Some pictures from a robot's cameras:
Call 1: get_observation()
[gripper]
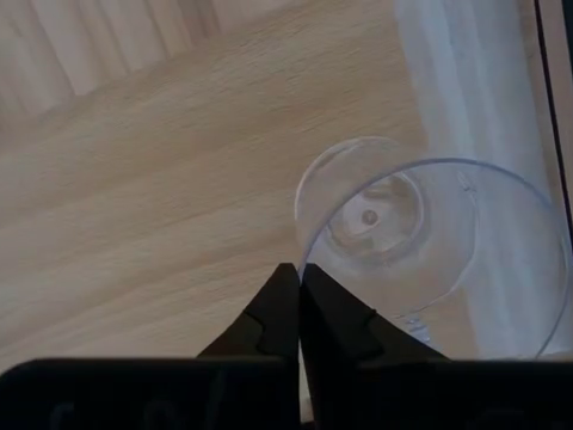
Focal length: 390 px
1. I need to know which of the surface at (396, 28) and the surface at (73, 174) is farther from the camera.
the surface at (73, 174)
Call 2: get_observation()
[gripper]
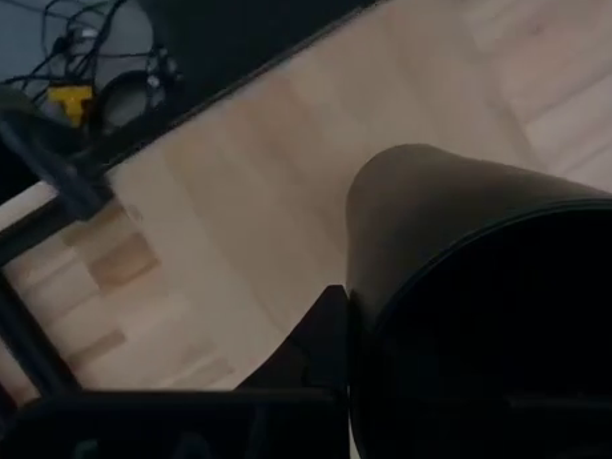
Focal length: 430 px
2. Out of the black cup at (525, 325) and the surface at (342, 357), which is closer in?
the surface at (342, 357)
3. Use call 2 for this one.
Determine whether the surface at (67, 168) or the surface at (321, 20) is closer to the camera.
the surface at (321, 20)
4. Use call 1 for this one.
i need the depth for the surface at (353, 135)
17.4 cm
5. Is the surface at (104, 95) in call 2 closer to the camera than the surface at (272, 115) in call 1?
no
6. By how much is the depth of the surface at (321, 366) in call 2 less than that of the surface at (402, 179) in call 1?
11.2 cm
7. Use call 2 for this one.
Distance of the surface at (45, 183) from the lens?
32.1 cm
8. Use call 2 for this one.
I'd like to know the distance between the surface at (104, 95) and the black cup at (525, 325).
119.1 cm
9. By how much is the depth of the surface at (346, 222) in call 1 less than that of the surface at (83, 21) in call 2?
93.0 cm
